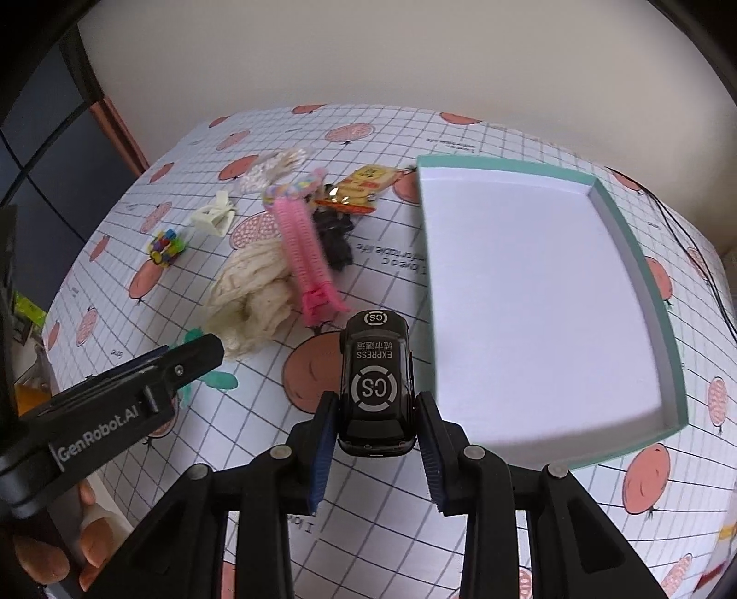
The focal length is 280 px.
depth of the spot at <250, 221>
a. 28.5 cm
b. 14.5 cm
a
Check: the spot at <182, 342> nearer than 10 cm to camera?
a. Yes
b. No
b
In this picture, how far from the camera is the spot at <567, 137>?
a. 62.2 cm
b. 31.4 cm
b
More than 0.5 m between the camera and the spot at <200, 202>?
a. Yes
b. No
b
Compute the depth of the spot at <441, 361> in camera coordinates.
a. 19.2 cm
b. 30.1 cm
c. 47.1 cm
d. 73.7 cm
a
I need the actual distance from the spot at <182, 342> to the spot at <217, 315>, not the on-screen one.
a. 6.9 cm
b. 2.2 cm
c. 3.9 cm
a
